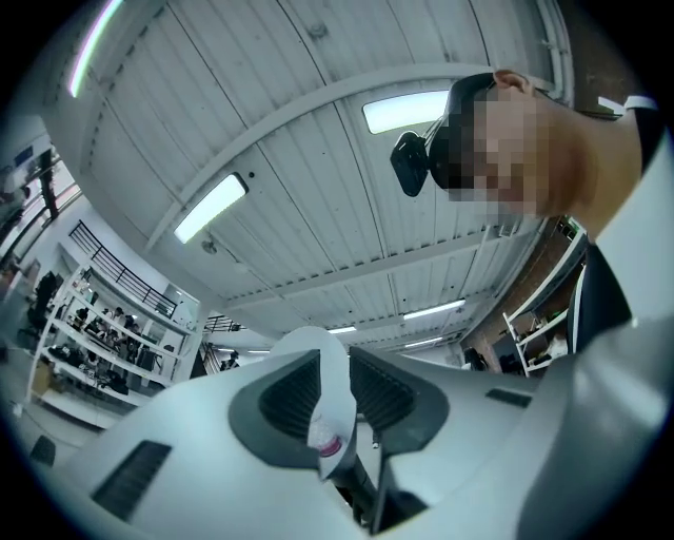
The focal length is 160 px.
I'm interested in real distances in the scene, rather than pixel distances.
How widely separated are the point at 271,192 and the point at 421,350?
806.9 centimetres

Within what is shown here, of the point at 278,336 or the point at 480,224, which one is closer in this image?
the point at 480,224

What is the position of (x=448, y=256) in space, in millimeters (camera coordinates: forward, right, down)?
(2021, 1582, -182)

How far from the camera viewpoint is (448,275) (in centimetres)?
268.8

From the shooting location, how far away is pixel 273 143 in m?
1.153

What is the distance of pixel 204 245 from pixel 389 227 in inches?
86.79

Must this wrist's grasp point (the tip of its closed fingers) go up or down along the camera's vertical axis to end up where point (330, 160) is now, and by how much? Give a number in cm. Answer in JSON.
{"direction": "up", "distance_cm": 105.8}

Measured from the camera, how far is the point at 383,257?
2.306 m

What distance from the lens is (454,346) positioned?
598.4cm

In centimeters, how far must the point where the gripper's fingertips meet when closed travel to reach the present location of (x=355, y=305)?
339.2

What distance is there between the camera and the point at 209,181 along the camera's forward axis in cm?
131.3

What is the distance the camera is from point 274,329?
4.448 meters

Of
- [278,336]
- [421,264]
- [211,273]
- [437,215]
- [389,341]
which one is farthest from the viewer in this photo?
[389,341]

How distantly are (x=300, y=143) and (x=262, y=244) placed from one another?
1355mm

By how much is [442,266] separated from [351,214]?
1899 millimetres

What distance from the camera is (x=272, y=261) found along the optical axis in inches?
90.70

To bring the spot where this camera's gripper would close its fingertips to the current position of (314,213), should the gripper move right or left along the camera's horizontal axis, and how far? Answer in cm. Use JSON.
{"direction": "left", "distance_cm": 27.1}

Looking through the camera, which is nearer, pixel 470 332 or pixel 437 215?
pixel 437 215

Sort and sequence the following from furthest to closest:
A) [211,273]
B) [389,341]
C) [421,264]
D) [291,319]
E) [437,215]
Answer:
1. [389,341]
2. [291,319]
3. [211,273]
4. [421,264]
5. [437,215]

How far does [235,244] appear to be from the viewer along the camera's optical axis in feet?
6.656

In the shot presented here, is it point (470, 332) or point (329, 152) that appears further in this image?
point (470, 332)

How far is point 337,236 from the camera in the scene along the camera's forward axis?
6.608 ft

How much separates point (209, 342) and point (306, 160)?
842.1 centimetres

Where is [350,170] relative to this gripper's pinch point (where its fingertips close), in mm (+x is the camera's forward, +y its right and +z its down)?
(1273, 112, -1003)

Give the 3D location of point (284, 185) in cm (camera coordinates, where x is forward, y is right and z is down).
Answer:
(146.8, -53.4, -85.7)

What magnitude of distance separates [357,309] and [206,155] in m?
3.646

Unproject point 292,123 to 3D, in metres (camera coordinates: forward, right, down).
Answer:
(1.039, -0.381, -1.224)
